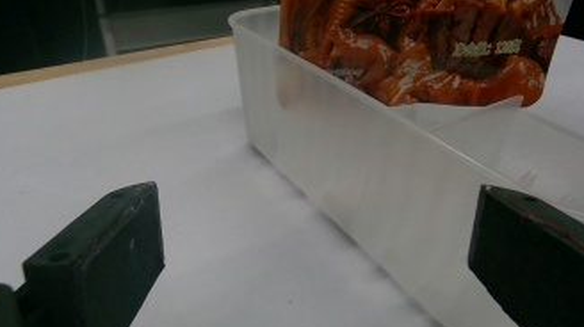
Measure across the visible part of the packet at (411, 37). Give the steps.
Physical size ≈ 16.9 cm
Edges: (280, 37), (558, 37)
Size in the image = 558 − 280 = 278 px
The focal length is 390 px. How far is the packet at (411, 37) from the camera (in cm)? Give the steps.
Distance = focal length × physical size ÷ size in the image = 390 × 16.9 ÷ 278 = 23.7 cm
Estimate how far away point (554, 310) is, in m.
0.074
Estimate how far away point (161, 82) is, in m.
0.384
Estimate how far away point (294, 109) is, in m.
0.219
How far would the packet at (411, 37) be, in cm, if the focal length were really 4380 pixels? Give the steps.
Distance = focal length × physical size ÷ size in the image = 4380 × 16.9 ÷ 278 = 266.3 cm
